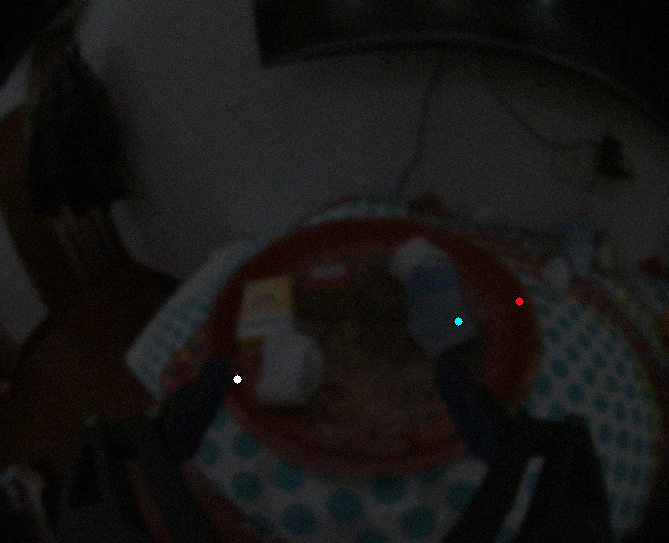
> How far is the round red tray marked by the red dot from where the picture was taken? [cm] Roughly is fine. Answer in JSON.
{"estimate_cm": 21}
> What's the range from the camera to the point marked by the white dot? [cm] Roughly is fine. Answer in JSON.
{"estimate_cm": 21}
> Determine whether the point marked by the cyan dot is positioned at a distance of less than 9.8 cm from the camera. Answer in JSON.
{"estimate": false}
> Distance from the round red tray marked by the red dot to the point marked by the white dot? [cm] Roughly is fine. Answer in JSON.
{"estimate_cm": 28}
